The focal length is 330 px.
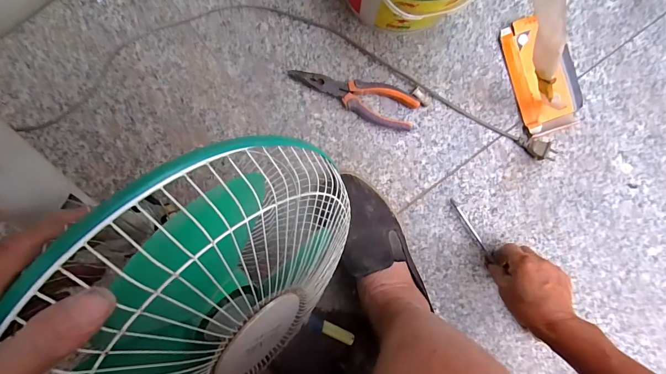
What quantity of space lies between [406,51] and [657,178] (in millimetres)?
415

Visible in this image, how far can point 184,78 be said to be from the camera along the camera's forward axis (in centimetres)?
45.1

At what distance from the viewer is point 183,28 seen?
1.455 feet

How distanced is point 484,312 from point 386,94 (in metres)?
0.355

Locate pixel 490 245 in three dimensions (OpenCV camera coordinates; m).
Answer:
(0.232, 0.087, 0.486)

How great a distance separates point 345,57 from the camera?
45.6cm

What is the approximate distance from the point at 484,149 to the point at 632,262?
0.949 feet

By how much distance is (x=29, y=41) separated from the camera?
1.411 feet

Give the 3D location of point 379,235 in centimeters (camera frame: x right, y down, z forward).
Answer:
(6.0, 6.3, 43.0)

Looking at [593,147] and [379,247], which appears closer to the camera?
[379,247]

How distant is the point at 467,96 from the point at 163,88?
0.422 m

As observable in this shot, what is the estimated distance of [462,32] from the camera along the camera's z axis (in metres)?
0.456

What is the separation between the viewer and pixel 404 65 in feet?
1.506

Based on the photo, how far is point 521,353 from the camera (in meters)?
0.501

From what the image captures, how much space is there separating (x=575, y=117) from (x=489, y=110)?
0.126 m

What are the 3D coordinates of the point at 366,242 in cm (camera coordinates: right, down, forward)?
(4.4, 7.2, 42.2)

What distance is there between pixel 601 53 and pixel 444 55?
0.220m

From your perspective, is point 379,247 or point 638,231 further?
point 638,231

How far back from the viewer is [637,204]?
0.487 metres

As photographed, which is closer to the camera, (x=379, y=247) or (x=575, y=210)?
(x=379, y=247)

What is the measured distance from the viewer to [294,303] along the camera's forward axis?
30.9 centimetres
